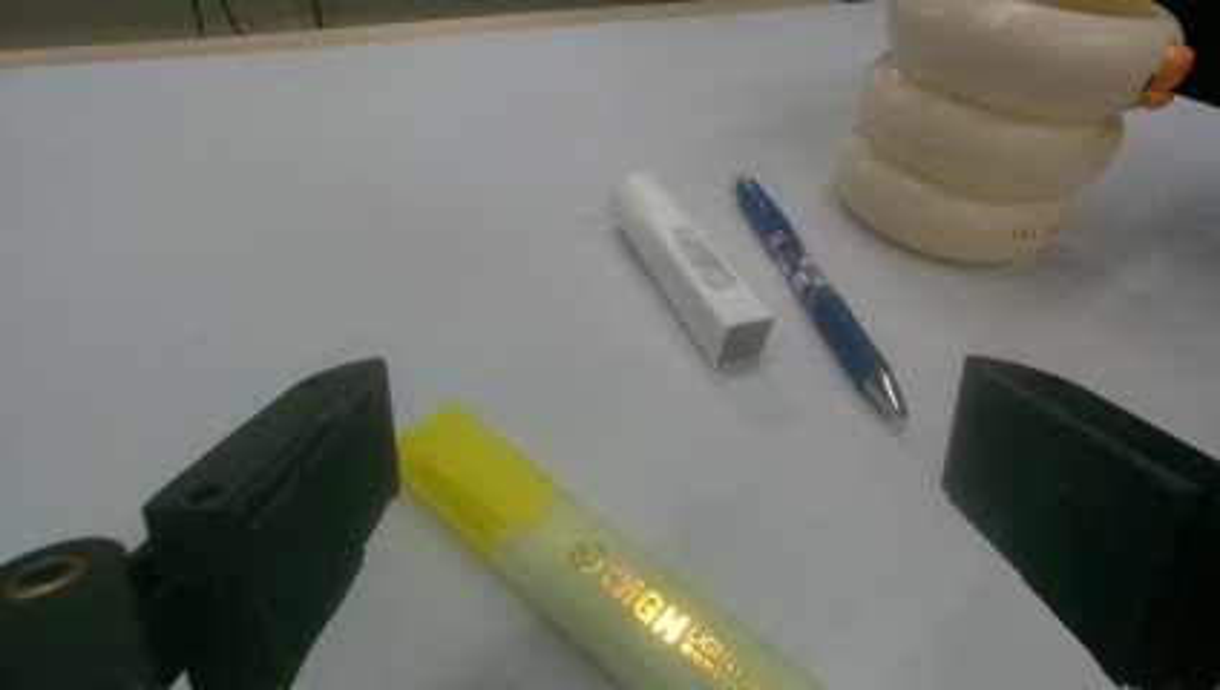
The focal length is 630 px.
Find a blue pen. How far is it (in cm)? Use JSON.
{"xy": [861, 360], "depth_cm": 20.2}
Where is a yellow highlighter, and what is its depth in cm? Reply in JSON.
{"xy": [654, 631], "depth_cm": 12.4}
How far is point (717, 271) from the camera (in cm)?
20.9
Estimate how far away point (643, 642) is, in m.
0.12
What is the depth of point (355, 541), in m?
0.08
